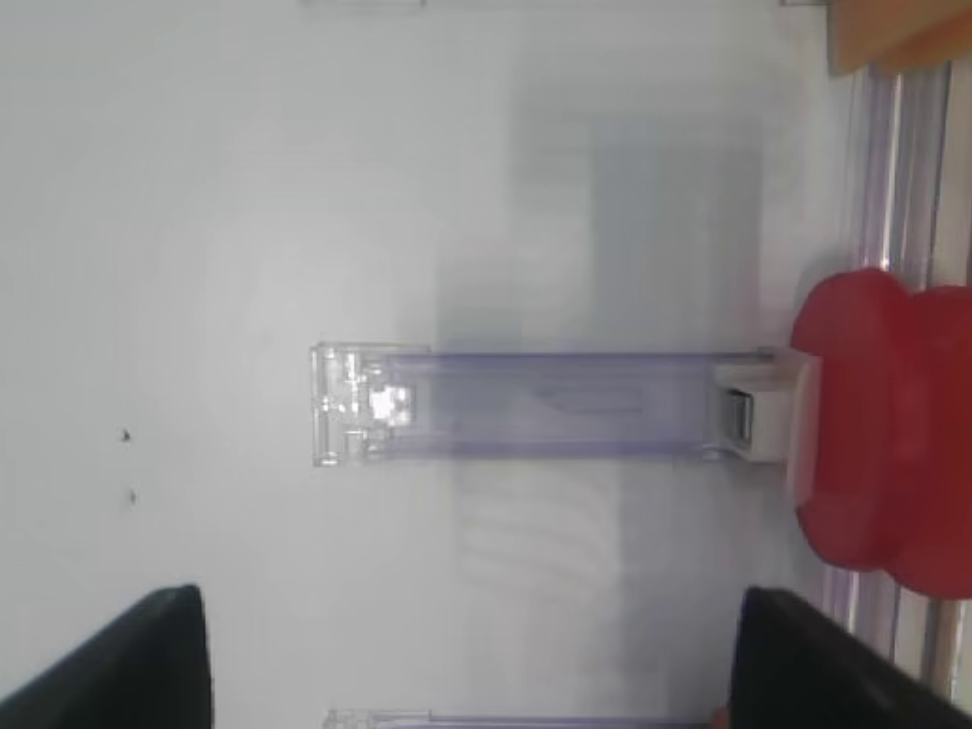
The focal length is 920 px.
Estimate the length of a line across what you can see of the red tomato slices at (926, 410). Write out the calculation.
True size ≈ 8.1 cm
Opposite edges: (926, 291), (926, 596)
Size in pixels = 596 - 291 = 305 px
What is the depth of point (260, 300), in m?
0.292
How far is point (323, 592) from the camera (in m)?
0.310
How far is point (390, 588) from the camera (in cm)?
30.9
